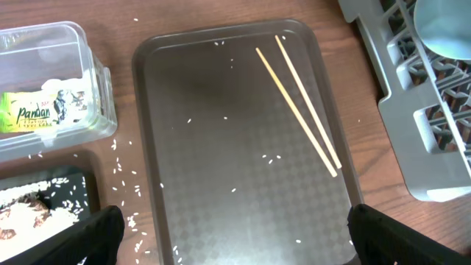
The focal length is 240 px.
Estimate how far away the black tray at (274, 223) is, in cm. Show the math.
True size: about 30.7 cm
Edges: (146, 164), (343, 136)
Size in pixels = sqrt((343 - 146)^2 + (164 - 136)^2) = 199 px
Distance = focal length * true size / size in pixels = 240 * 30.7 / 199 = 37.0 cm
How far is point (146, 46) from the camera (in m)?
0.381
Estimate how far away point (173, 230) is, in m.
0.334
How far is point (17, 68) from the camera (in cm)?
32.5
